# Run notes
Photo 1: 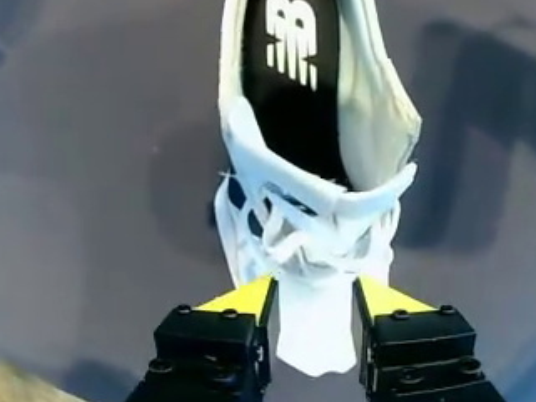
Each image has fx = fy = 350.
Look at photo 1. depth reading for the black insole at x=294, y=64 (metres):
0.19
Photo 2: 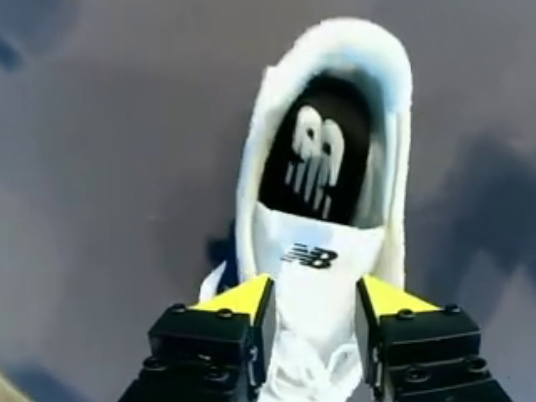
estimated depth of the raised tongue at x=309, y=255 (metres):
0.15
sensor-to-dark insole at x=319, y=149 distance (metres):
0.19
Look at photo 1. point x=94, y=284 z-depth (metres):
0.27
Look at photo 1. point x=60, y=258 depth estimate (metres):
0.27
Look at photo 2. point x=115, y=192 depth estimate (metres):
0.25
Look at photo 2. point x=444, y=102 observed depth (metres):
0.23
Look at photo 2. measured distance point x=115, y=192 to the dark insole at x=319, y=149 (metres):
0.15
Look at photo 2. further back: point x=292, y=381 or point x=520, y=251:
point x=520, y=251
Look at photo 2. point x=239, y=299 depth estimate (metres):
0.10
